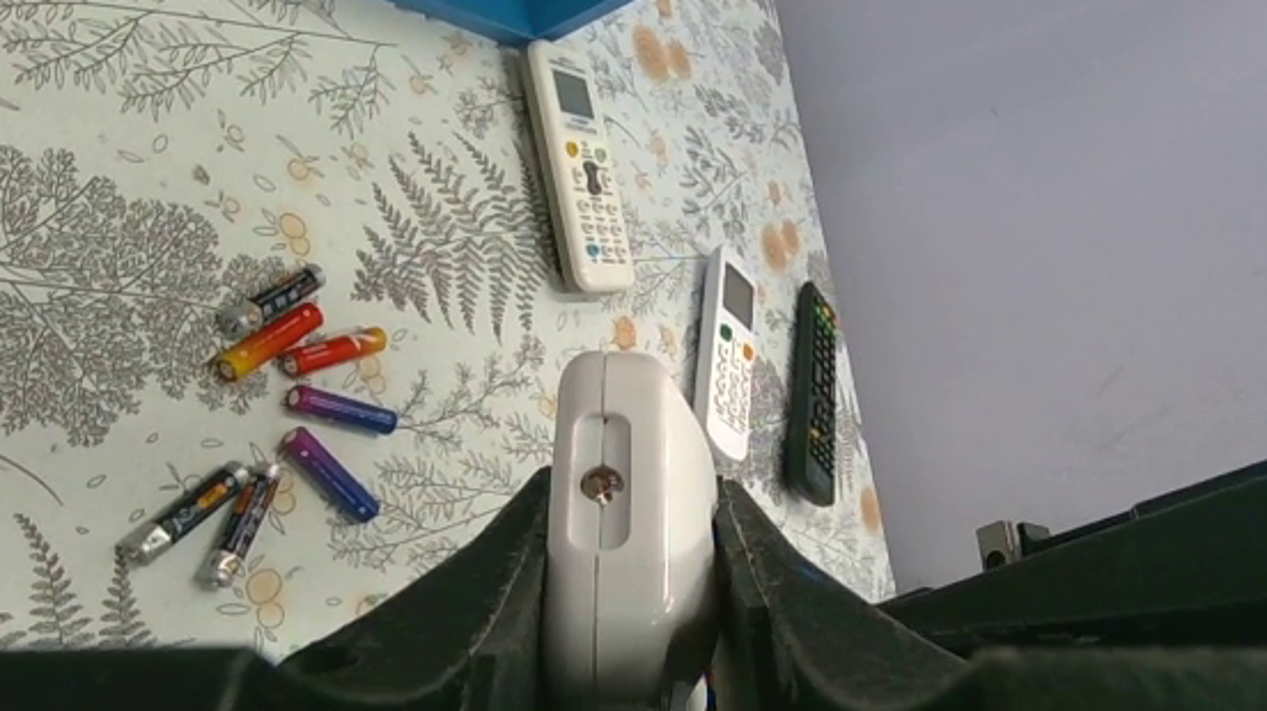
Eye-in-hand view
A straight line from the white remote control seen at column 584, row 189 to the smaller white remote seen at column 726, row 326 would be 15.0 cm long.
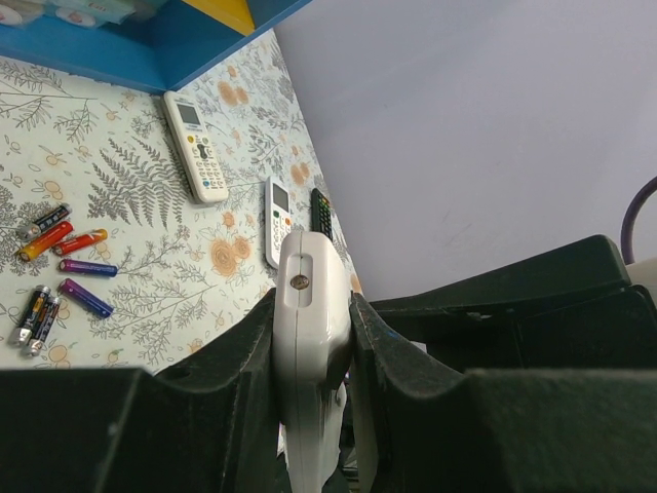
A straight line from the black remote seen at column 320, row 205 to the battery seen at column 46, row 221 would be 47.3 cm long.
